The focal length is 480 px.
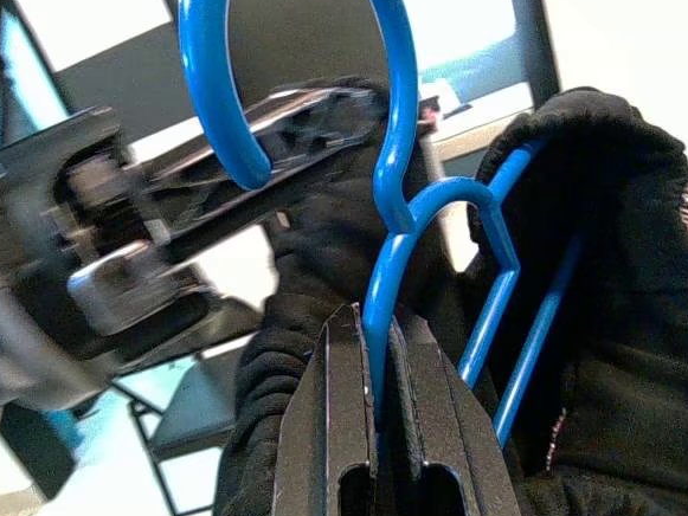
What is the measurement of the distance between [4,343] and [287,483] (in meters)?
0.090

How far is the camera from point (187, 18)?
0.224 ft

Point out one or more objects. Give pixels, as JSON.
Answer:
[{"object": "blue hanger", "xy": [397, 229]}]

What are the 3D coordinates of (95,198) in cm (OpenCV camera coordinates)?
(-6.0, -1.4, 11.3)

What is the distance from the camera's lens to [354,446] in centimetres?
6.6

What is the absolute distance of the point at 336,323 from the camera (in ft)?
0.289

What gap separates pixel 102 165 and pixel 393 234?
0.238 feet

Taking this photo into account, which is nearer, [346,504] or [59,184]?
[346,504]

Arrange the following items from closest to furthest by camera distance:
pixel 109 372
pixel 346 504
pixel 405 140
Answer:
pixel 346 504
pixel 405 140
pixel 109 372

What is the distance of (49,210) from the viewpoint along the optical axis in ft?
0.359

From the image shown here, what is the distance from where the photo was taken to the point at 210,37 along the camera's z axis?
0.224 ft

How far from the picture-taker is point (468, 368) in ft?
0.425

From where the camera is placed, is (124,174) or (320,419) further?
(124,174)

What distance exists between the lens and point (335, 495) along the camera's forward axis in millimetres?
61

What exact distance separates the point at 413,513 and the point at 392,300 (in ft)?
0.122

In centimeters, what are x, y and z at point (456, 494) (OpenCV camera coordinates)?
(1.5, 3.1, 6.4)

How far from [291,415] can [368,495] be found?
16 millimetres

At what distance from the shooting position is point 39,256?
0.114 metres
